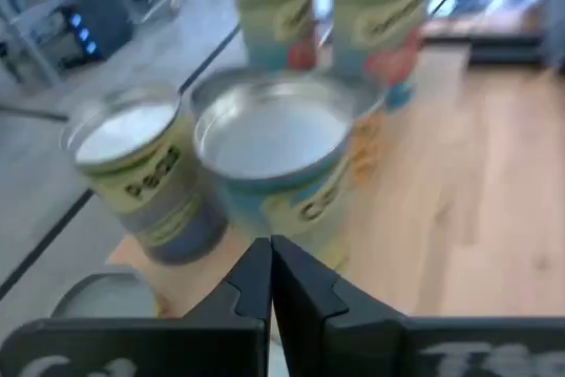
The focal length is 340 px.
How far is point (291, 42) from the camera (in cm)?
27.5
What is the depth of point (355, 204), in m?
0.227
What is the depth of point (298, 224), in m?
0.146
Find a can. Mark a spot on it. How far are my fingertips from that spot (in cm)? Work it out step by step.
Where the fingertips would meet: pixel (267, 250), depth: about 11.0 cm
Can: pixel (126, 137), depth: about 16.8 cm
Forward = object depth - fingertip depth = 16.8 - 11.0 = 5.8 cm
Right of the fingertips: about -6.5 cm
Down from the fingertips: about -4.6 cm
Straight-line distance = sqrt(forward^2 + right^2 + down^2) = sqrt(5.8^2 + (-6.5)^2 + (-4.6)^2) = 9.9 cm
